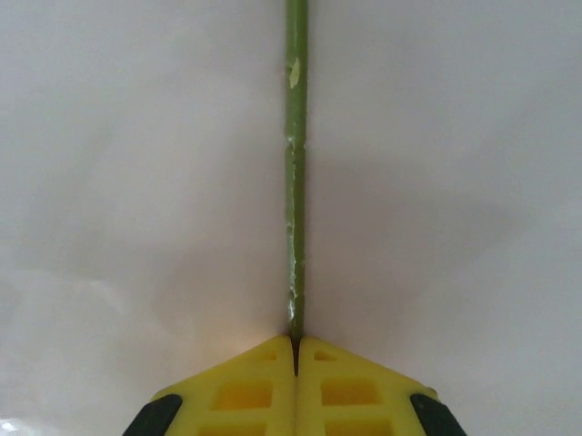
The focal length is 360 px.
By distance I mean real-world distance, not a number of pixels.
spatial distance pixel (82, 130) to pixel (75, 318)	2in
spatial distance pixel (544, 123) to pixel (469, 238)	1in
spatial distance pixel (98, 321) to pixel (293, 141)	3in
pixel (82, 130) distance from lens	3in
pixel (12, 206) depth estimate	3in
